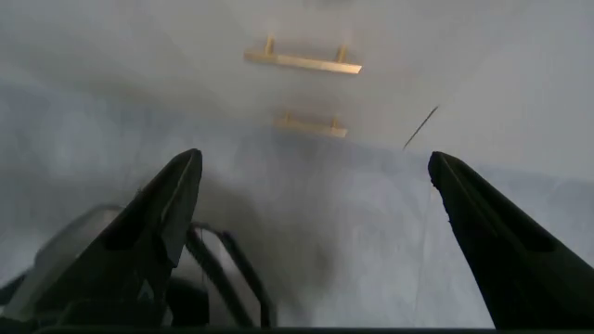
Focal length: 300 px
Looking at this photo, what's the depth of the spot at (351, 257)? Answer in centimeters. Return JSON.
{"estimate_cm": 69}
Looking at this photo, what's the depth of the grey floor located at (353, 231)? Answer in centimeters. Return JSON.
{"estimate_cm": 70}
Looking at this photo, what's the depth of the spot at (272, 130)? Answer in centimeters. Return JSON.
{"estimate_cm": 73}
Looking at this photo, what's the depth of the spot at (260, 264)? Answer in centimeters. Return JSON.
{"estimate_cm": 71}
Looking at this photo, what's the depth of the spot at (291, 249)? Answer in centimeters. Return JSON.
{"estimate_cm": 71}
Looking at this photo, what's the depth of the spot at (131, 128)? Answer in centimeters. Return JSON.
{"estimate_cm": 77}
